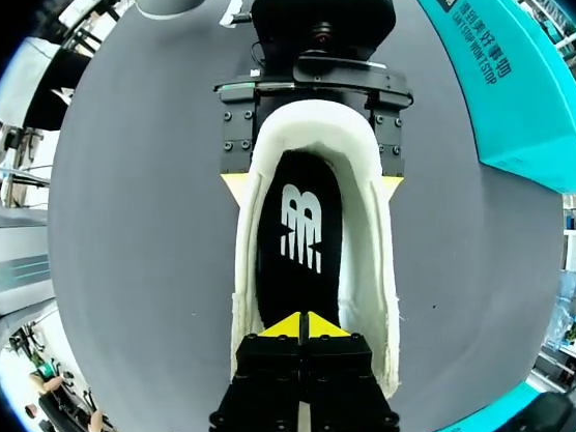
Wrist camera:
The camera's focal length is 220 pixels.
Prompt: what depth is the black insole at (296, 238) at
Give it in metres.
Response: About 0.137 metres from the camera.

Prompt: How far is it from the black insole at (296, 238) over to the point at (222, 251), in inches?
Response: They're about 3.1 inches apart.

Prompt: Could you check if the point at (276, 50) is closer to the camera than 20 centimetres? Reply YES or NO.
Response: YES.

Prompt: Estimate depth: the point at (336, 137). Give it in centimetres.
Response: About 7.3 centimetres.

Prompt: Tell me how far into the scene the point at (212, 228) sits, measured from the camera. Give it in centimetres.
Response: Roughly 18.2 centimetres from the viewpoint.

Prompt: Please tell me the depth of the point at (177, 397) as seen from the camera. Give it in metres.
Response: About 0.178 metres.

